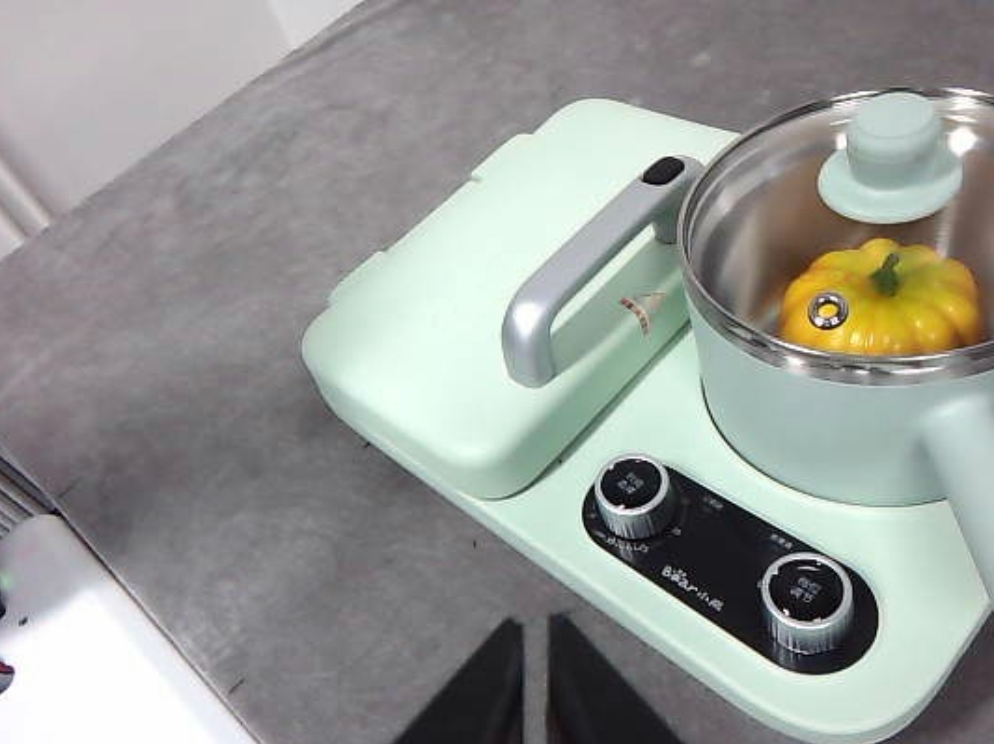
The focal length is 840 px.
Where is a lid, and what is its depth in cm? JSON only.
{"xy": [759, 228], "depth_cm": 37.4}
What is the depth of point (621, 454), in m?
0.399
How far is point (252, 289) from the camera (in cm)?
65.1
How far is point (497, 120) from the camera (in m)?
0.709
